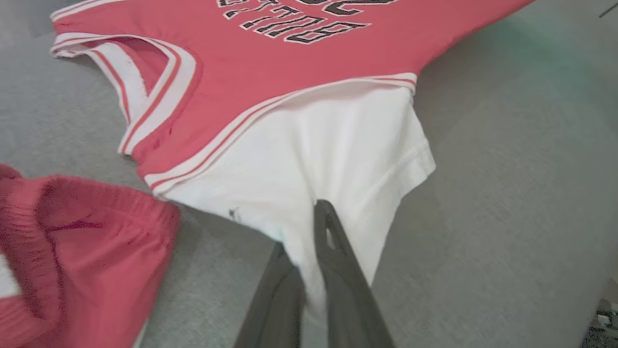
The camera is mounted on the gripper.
camera depth of the surface at (517,149)	0.268 m.
the surface at (99,71) depth estimate	0.246 m.
viewer distance to the surface at (615,71)	0.367 m.
nearer item, the surface at (569,49) vs the surface at (6,162)	The surface at (6,162).
farther from camera (the surface at (571,170) vs the surface at (173,243))	The surface at (571,170).
